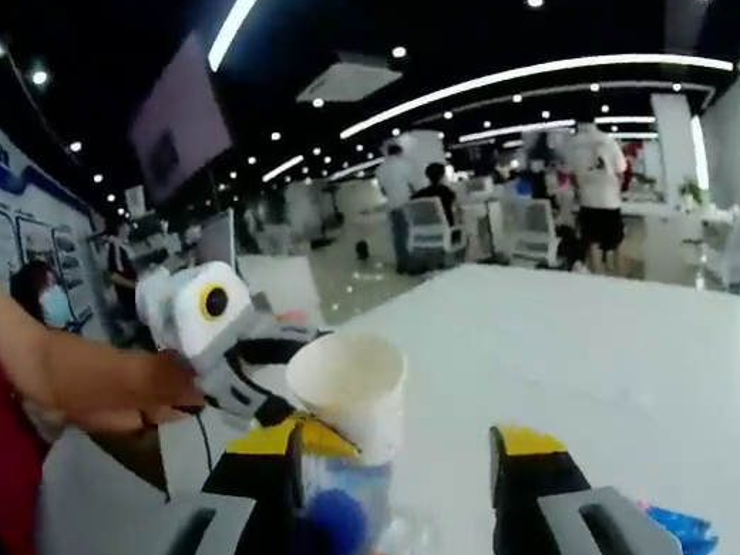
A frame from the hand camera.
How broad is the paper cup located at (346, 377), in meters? 0.08 m
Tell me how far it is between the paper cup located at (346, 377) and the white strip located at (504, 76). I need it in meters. 4.38 m
